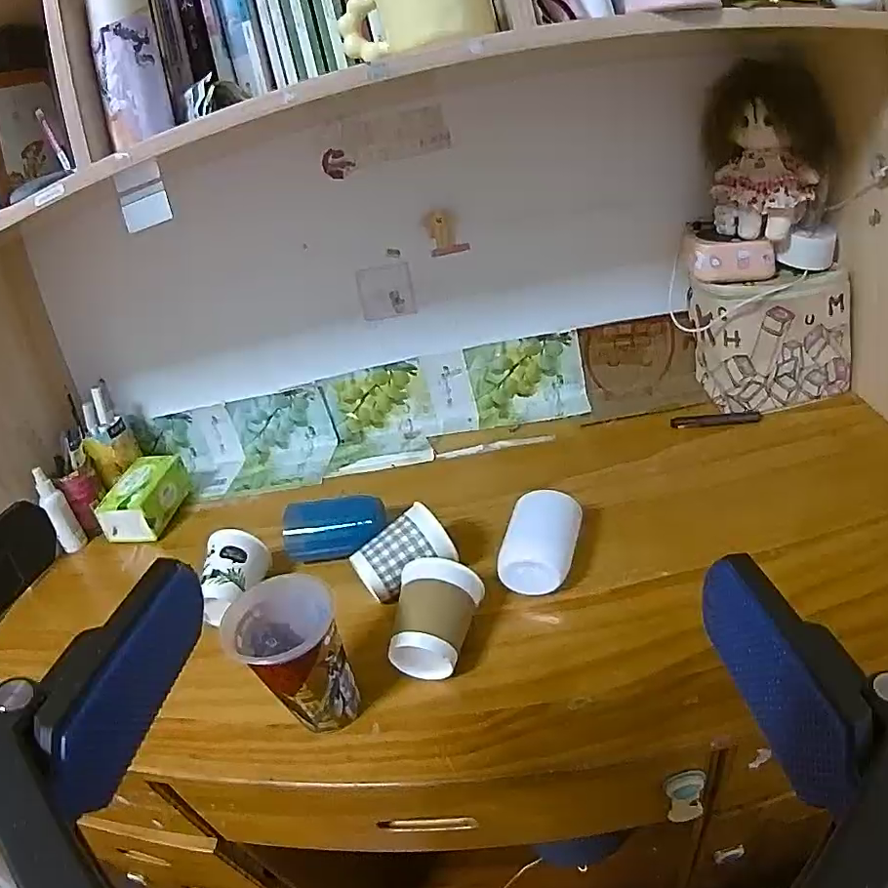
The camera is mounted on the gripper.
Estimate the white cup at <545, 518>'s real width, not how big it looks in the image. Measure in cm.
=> Around 6.3 cm.
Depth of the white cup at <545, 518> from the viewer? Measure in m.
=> Around 0.528 m.
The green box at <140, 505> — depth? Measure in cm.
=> Around 70.5 cm.
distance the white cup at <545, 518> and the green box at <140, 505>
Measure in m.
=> Around 0.528 m.
